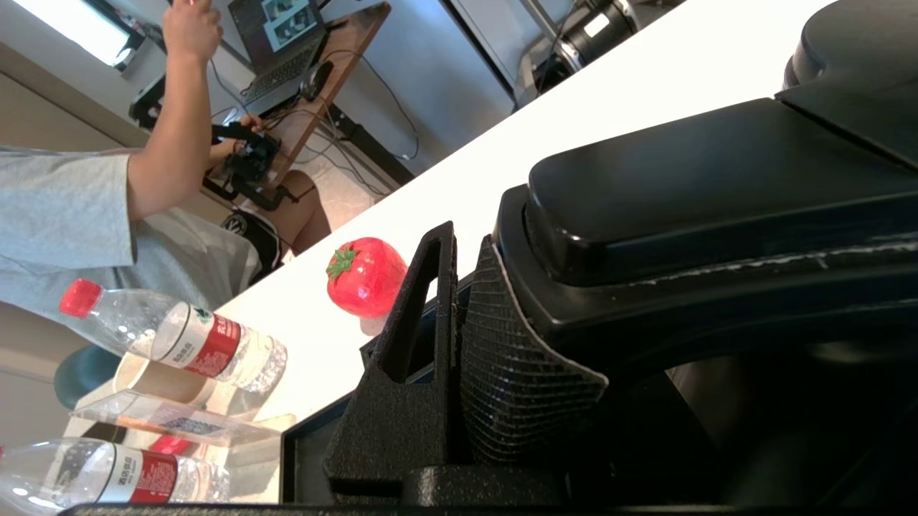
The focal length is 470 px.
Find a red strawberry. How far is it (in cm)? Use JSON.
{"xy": [366, 275], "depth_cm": 43.3}
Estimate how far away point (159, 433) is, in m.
0.452
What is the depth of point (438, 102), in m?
1.786
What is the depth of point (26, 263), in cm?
75.6
